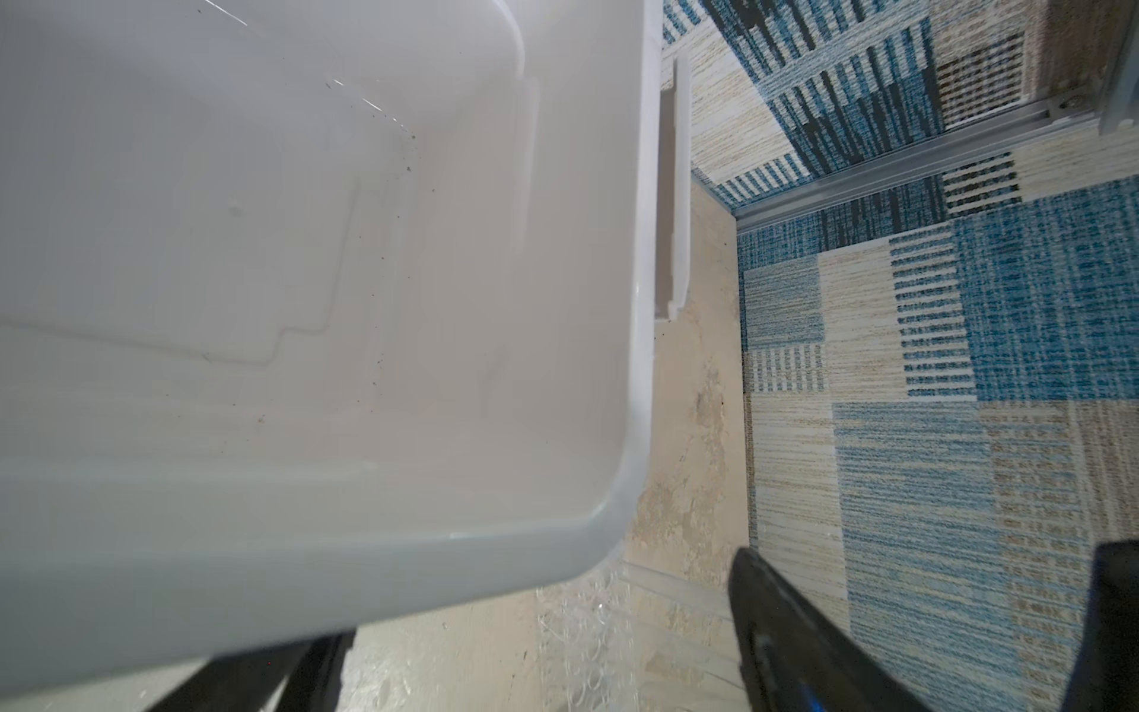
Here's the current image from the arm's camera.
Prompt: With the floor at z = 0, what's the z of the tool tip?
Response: The drop is 167 millimetres.

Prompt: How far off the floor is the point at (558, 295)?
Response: Its height is 141 millimetres.

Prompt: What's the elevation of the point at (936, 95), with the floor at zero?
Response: It's 245 millimetres up.

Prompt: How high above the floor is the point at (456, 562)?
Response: It's 171 millimetres up.

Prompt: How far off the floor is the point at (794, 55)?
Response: It's 146 millimetres up.

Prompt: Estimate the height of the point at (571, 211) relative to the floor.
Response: Its height is 146 millimetres.

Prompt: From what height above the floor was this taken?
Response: The camera is at 241 millimetres.

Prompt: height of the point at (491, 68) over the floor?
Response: It's 89 millimetres up.

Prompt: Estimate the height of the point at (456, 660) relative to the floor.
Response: Its height is 0 millimetres.

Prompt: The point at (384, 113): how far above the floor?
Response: Its height is 0 millimetres.

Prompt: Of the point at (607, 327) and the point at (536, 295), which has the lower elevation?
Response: It's the point at (536, 295).

